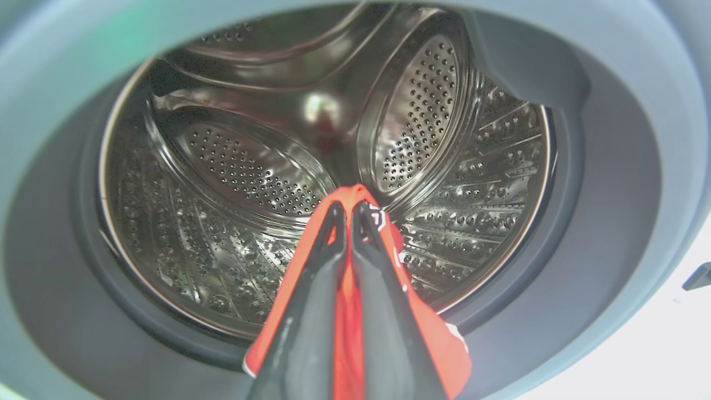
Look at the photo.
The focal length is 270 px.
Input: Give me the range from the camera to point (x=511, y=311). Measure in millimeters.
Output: about 245 mm
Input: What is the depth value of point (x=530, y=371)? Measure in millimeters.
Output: about 205 mm
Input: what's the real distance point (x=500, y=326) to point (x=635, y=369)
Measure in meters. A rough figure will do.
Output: about 0.10 m
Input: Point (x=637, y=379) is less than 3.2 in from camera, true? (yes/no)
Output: no
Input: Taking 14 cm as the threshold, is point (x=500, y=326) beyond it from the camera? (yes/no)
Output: yes
